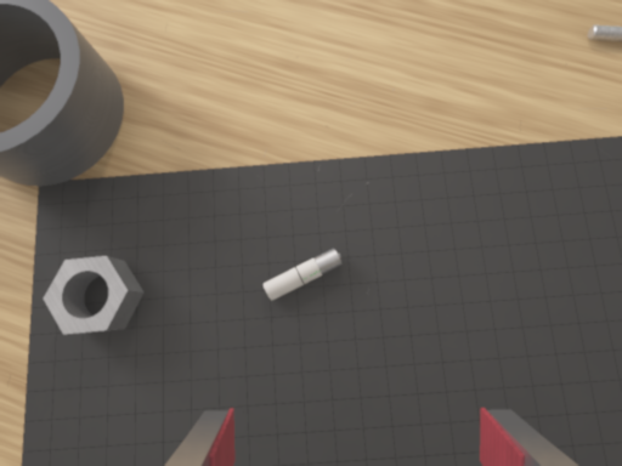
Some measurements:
Give me the range from the camera to the battery at column 303, row 274. Tell me briefly.
Answer:
Somewhere near 224 millimeters.
Give me the range from the camera to the nut at column 75, row 287. Tell me briefly.
Answer:
Somewhere near 227 millimeters.
Give me the range from the camera to point column 524, row 10. Tell me briefly.
Answer:
Somewhere near 265 millimeters.
Give me the range from the camera to point column 100, row 438. Tell me briefly.
Answer:
Somewhere near 221 millimeters.
Give me the range from the camera to point column 13, row 97. Tell me briefly.
Answer:
Somewhere near 264 millimeters.
Give me the range from the camera to point column 566, row 194. Tell me briefly.
Answer:
Somewhere near 239 millimeters.
Is point column 621, row 265 farther from the camera than point column 417, row 4?
Answer:
No
Given 100 millimeters, is point column 56, row 51 nearer the camera than that?
Answer:
No
